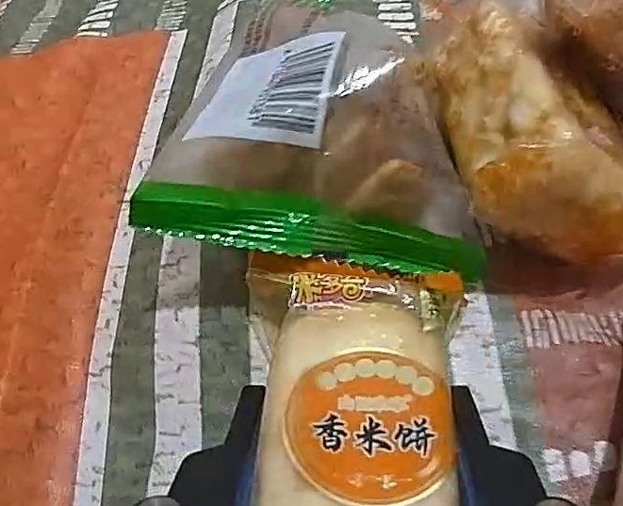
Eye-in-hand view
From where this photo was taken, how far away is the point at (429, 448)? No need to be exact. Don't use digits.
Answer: ninety-one millimetres
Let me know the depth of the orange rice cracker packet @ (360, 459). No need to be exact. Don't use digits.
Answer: ninety millimetres
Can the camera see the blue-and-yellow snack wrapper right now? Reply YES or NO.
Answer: NO
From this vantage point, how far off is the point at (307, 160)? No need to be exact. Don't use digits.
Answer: one hundred nineteen millimetres
